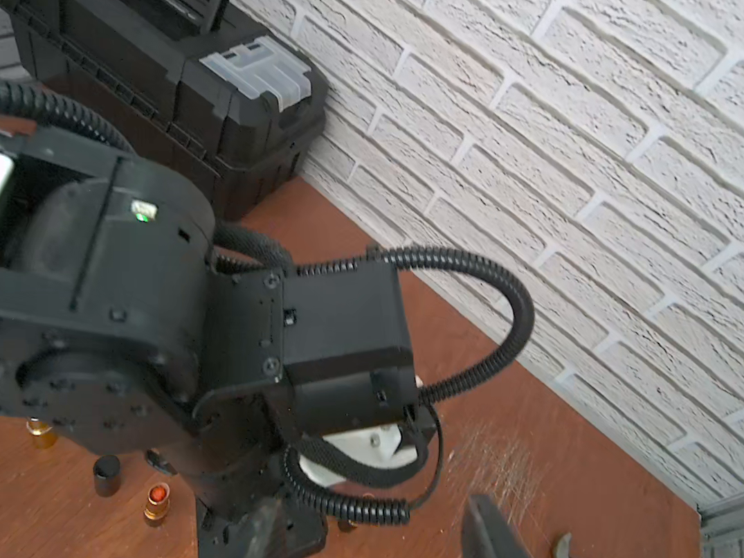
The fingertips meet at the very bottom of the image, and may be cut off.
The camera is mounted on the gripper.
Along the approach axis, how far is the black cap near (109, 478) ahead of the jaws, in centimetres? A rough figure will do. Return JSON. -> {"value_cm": 21}
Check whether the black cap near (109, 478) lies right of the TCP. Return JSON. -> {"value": false}
